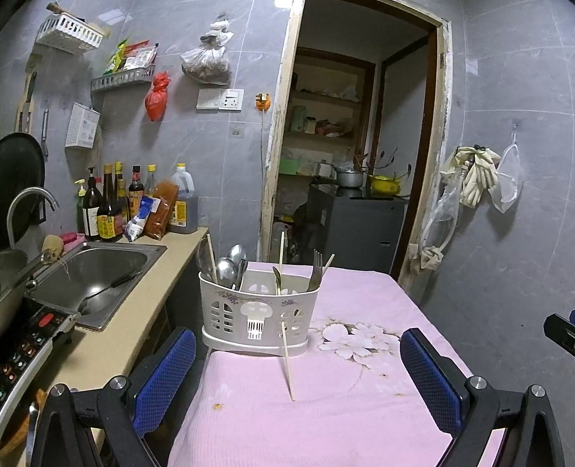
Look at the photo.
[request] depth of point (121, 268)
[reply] It's about 69.3 cm away.
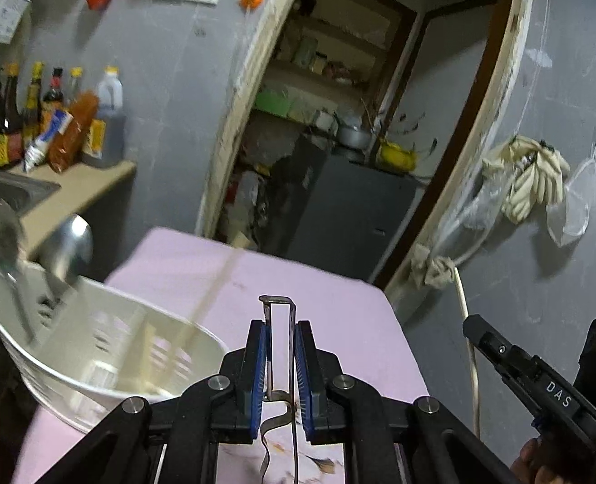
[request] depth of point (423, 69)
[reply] It's about 135.2 cm away.
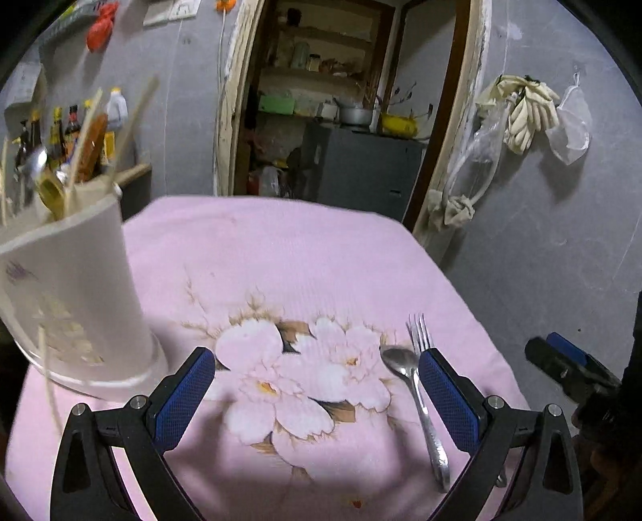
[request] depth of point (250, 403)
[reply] It's about 14.1 cm away.
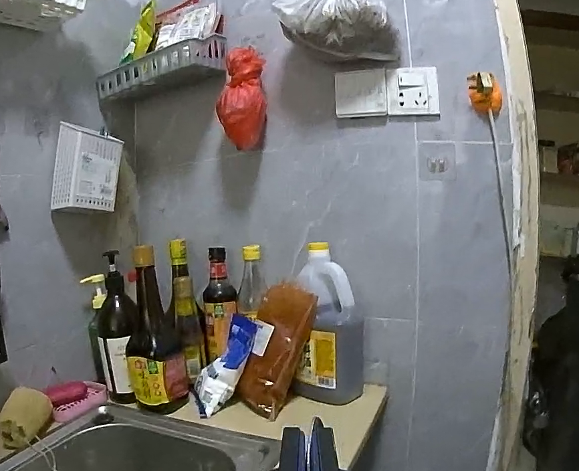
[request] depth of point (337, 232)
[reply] It's about 69.6 cm away.
